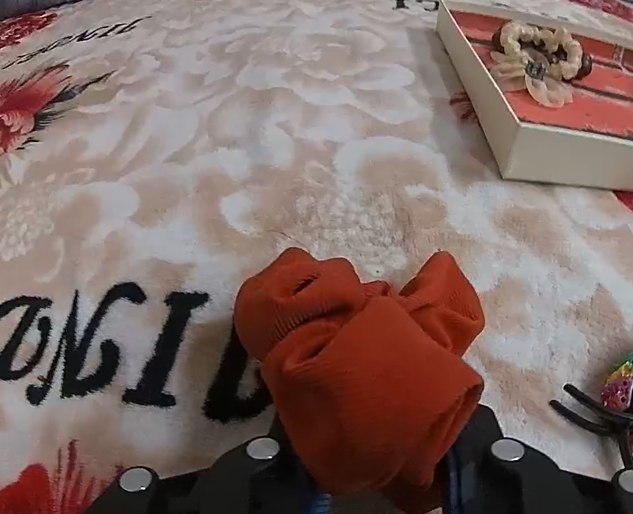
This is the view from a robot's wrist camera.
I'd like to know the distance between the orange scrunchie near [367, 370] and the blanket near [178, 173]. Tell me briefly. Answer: Best guess: 17 cm.
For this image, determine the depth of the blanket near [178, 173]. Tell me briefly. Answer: Looks like 22 cm.
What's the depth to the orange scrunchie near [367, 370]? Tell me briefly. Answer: 8 cm.
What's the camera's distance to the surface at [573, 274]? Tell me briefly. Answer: It's 16 cm away.
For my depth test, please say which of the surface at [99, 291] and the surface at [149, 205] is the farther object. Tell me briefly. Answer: The surface at [149, 205] is more distant.
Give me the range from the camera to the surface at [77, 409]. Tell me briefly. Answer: 13 cm, roughly.
